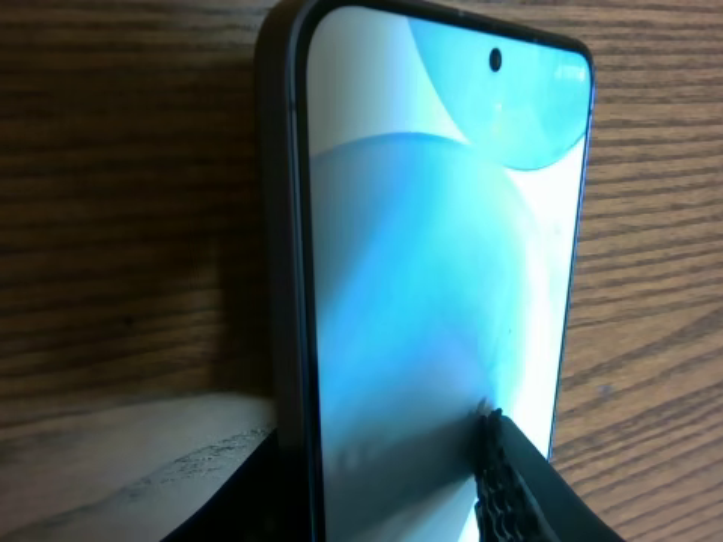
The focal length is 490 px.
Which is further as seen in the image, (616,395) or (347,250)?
(616,395)

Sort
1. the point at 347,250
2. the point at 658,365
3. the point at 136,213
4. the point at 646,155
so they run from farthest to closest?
the point at 658,365
the point at 646,155
the point at 136,213
the point at 347,250

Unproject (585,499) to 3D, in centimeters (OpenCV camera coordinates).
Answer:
(6.7, 6.8, 14.2)

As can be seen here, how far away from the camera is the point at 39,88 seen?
0.08 metres

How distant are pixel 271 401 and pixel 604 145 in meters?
0.10

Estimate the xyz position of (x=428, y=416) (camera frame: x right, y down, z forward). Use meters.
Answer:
(0.011, 0.024, 0.081)

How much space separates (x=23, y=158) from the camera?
8.2 centimetres

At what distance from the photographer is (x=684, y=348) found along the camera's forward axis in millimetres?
136

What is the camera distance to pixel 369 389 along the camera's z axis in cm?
7.4

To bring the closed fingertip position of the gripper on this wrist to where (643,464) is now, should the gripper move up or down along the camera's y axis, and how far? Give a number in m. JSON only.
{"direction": "down", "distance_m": 0.026}

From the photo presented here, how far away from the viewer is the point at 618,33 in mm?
104

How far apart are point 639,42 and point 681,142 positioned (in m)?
0.03

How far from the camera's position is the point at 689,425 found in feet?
0.48

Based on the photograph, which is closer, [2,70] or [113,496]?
[2,70]

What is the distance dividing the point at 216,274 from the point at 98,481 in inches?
1.96

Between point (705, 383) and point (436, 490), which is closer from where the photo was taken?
point (436, 490)

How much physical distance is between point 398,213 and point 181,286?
0.05 meters

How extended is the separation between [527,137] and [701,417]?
124 millimetres

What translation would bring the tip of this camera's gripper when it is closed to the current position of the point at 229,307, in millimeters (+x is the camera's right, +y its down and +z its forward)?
(-29, -27, 3)

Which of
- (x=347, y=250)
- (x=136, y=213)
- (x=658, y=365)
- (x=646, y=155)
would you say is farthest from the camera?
(x=658, y=365)

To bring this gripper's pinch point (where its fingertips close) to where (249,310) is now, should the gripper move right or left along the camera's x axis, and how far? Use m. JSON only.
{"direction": "left", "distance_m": 0.026}

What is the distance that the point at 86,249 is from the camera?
0.09 metres

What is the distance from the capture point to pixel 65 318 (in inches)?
3.57

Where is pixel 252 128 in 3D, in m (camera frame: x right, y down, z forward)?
(-0.020, -0.026, 0.090)

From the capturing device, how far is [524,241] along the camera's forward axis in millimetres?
84

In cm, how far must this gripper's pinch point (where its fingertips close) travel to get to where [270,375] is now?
2.7

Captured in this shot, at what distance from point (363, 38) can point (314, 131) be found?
0.01 meters
